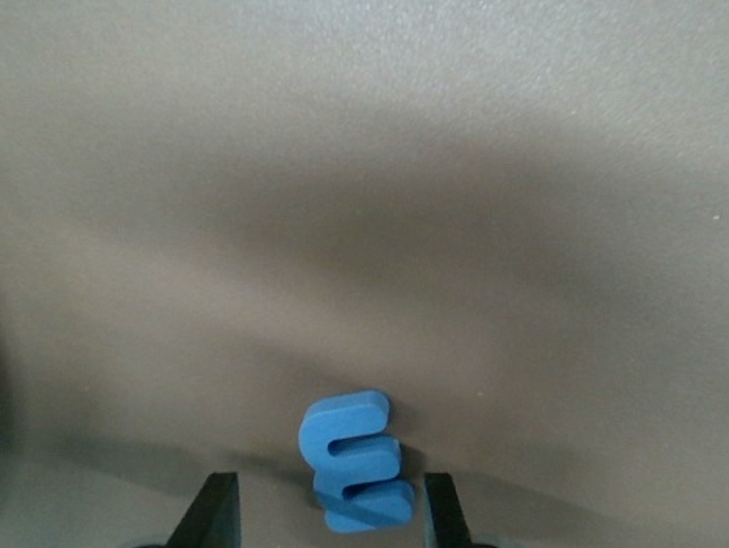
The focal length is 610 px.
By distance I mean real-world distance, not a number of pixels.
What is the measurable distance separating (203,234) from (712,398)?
0.132 metres

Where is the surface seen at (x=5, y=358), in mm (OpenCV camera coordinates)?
(-98, 23, 164)

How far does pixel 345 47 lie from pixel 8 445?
0.144 m

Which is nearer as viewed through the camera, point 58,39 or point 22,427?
point 58,39

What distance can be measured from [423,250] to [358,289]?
0.019 metres

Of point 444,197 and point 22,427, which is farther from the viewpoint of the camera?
point 22,427

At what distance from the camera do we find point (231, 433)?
16.4cm

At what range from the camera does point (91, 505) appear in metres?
0.175

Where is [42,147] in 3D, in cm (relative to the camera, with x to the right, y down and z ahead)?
(-7.9, -3.1, 14.7)

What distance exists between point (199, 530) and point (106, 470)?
0.185ft

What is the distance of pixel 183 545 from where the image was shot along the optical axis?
123 millimetres

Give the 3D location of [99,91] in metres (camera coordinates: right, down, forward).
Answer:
(-0.063, -0.043, 0.142)

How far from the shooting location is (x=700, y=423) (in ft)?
0.491

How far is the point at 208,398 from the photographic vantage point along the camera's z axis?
0.532ft

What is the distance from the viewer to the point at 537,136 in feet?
0.442

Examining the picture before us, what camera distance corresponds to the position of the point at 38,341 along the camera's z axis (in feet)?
0.531

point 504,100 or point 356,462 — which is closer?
point 504,100

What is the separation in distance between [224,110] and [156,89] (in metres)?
0.017

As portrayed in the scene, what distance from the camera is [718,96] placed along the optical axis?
0.422 feet

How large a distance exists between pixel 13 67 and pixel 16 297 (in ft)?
0.190

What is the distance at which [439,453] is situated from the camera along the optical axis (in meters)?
0.159
